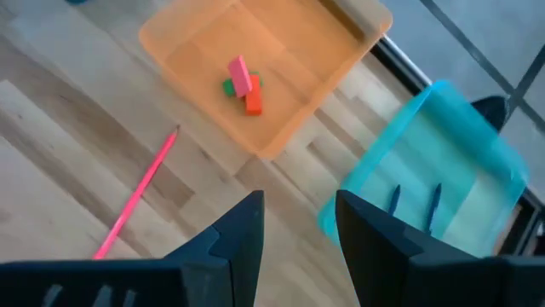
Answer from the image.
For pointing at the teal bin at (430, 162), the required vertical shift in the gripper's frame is down.
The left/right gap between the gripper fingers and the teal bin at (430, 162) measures 22cm right.
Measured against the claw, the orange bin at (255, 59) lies left.
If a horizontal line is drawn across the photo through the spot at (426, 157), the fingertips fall below it.
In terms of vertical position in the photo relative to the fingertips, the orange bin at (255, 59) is further up.
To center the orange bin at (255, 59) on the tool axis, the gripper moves 4cm left and 4cm up.
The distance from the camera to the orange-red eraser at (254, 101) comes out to 34cm.
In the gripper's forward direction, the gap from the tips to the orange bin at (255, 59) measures 29cm.
